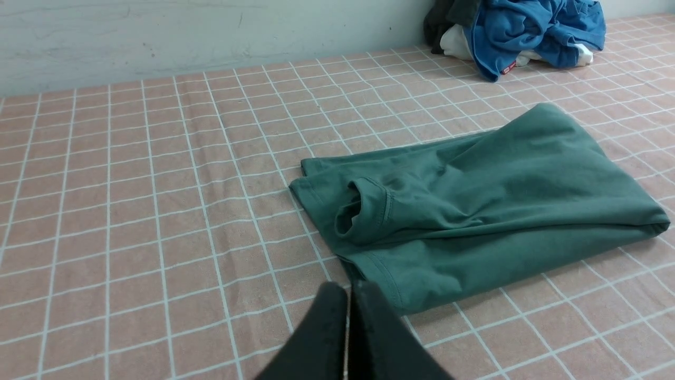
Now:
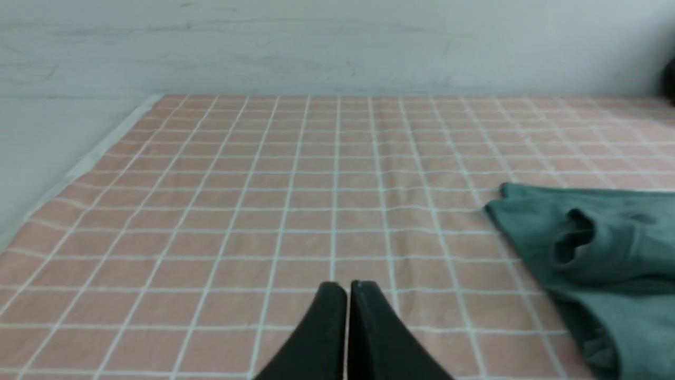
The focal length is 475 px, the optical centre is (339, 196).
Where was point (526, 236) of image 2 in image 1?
[321, 209]
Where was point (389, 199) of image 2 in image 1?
[208, 194]
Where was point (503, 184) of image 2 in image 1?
[302, 161]
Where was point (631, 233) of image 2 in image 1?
[385, 200]
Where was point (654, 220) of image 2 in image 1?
[402, 185]
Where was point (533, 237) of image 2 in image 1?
[327, 209]
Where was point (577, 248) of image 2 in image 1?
[352, 218]
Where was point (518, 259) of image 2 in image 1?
[316, 231]
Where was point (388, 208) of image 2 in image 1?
[208, 204]
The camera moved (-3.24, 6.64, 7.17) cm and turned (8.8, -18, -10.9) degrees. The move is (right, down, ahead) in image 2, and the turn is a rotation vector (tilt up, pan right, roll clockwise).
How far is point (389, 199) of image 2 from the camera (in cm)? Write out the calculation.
In image 1: (208, 194)
Lens distortion: small
With the camera's turn undone = (208, 194) rotated by (-8.8, 18, 10.9) degrees = (355, 256)
Shift in y = 256 - 199 = 57 px
Pixels from centre = 256 - 196 = 60 px
Depth = (focal length · move down - pixels from centre · move ahead) / shift = (475 · 6.64 - 60 · 7.17) / 57 = (3154 - 430.2) / 57 = 2723.8 / 57 = 47.8 cm
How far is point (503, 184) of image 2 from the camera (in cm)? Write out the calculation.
In image 1: (302, 161)
Lens distortion: small
With the camera's turn undone = (302, 161) rotated by (-8.8, 18, 10.9) degrees = (453, 242)
Shift in y = 242 - 184 = 58 px
Pixels from centre = 242 - 196 = 46 px
Depth = (focal length · move down - pixels from centre · move ahead) / shift = (475 · 6.64 - 46 · 7.17) / 58 = (3154 - 329.82) / 58 = 2824.18 / 58 = 48.7 cm
